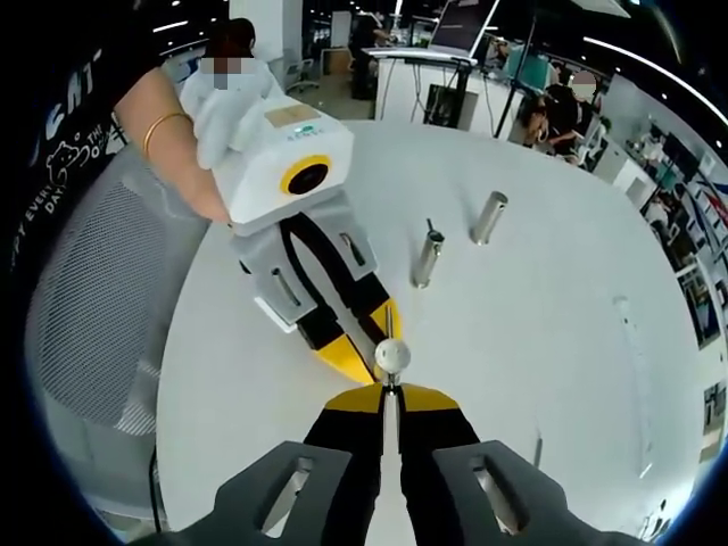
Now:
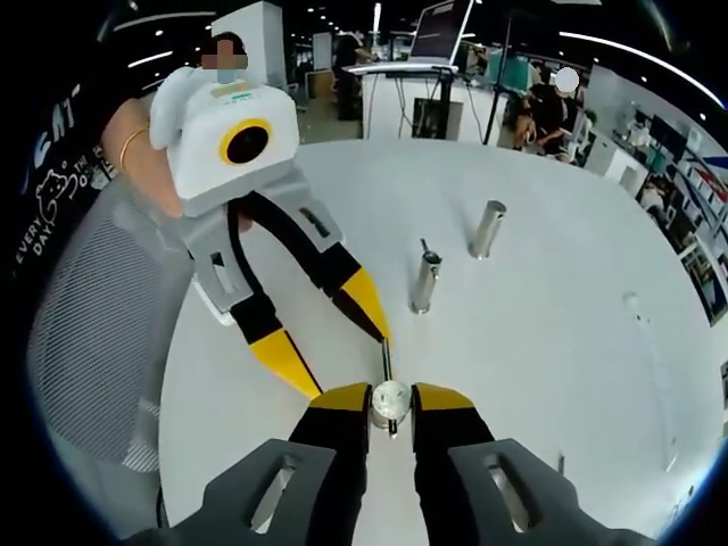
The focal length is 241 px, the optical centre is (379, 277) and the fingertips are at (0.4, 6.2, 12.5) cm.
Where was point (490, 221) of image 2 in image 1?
[492, 210]
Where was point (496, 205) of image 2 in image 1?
[499, 196]
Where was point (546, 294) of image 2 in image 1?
[539, 285]
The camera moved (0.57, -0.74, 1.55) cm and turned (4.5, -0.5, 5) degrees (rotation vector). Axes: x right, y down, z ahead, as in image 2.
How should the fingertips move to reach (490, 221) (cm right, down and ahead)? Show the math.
Same point in image 1: (492, 210)
Lens distortion: too large to triangulate
Depth by eye ≈ 20.7 cm
Right of the camera ≈ 10.5 cm
Down from the camera ≈ -5.3 cm
Offset = (right, down, depth) − fingertips = (10.5, -5.3, 20.7) − (0.4, 6.2, 12.5) = (10.1, -11.5, 8.2) cm
Would the fingertips close on that exact spot? no
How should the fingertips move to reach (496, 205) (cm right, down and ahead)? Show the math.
Same point in image 1: (499, 196)
Lens distortion: too large to triangulate
Depth by eye ≈ 20.1 cm
Right of the camera ≈ 11.0 cm
Down from the camera ≈ -6.8 cm
Offset = (right, down, depth) − fingertips = (11.0, -6.8, 20.1) − (0.4, 6.2, 12.5) = (10.6, -13.0, 7.6) cm
Would the fingertips close on that exact spot? no
